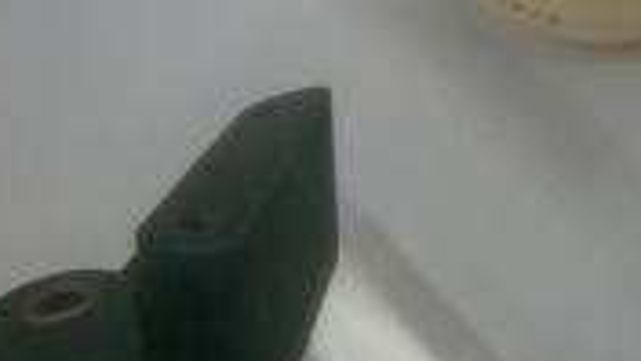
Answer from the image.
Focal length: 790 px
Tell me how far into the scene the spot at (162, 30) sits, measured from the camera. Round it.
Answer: Roughly 10 inches.
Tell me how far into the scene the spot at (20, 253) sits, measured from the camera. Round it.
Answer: Roughly 9 inches.
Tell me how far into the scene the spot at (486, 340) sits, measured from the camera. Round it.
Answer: Roughly 7 inches.
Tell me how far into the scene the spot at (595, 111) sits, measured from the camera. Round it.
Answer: Roughly 8 inches.
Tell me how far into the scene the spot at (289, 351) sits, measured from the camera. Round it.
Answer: Roughly 3 inches.
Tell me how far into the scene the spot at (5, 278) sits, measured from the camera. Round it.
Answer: Roughly 9 inches.
